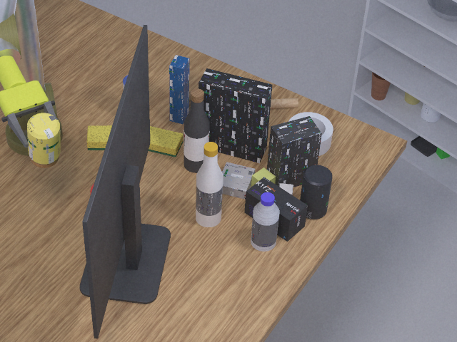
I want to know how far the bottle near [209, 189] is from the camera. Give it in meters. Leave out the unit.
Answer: 2.21
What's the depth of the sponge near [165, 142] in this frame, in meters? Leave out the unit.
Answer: 2.45
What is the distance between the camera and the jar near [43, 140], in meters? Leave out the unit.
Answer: 1.97
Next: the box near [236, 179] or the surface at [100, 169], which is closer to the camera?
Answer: surface at [100, 169]
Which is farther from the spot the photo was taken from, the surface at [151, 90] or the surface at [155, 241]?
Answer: surface at [151, 90]
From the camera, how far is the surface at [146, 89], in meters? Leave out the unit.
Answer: 2.18
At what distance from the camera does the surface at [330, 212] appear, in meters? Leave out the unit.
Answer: 2.35
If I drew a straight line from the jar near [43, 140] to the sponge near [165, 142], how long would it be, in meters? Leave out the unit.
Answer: 0.53
